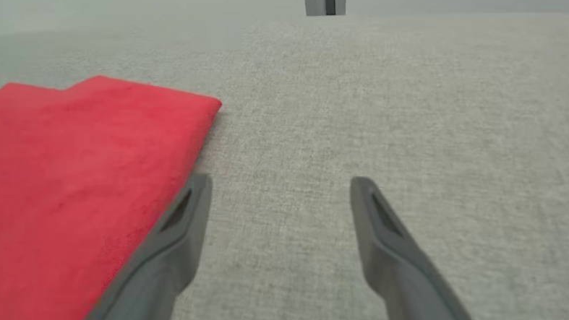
Question: Depth estimate for the spot at pixel (x=151, y=137), please. Use cm.
Answer: The camera depth at the spot at pixel (x=151, y=137) is 16.8 cm.

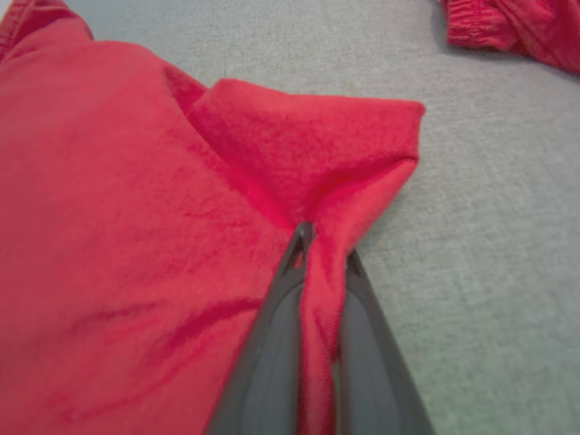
Question: Depth estimate for the spot at pixel (x=455, y=153), please. Use cm.
Answer: The camera depth at the spot at pixel (x=455, y=153) is 11.7 cm.

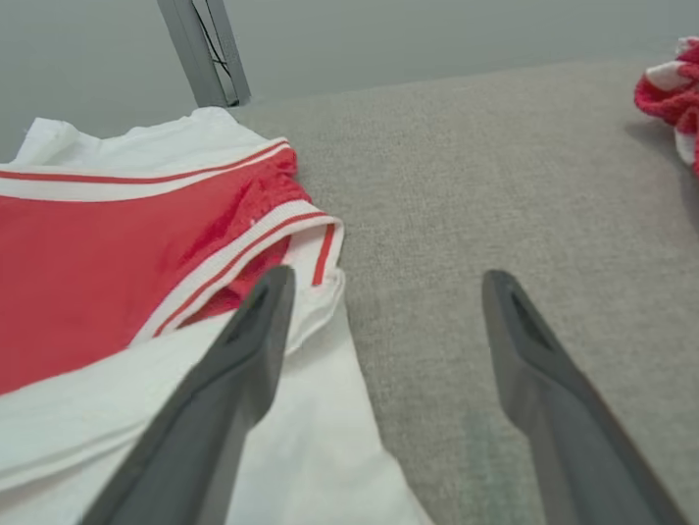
Question: Depth estimate for the spot at pixel (x=46, y=63), please. Use cm.
Answer: The camera depth at the spot at pixel (x=46, y=63) is 58.4 cm.

